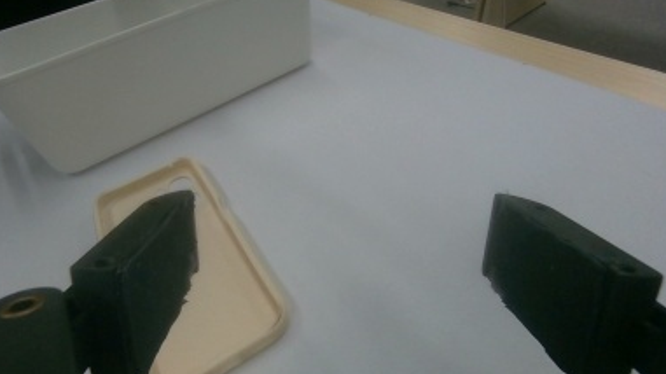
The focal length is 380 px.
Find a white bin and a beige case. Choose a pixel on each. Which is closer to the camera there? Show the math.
White bin: at (152, 72), depth ≈ 29.7 cm
Beige case: at (224, 282), depth ≈ 22.7 cm
Compare the depths: 22.7 < 29.7
Answer: beige case
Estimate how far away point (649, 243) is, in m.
0.211
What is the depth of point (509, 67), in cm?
35.1
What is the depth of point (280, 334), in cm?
20.1
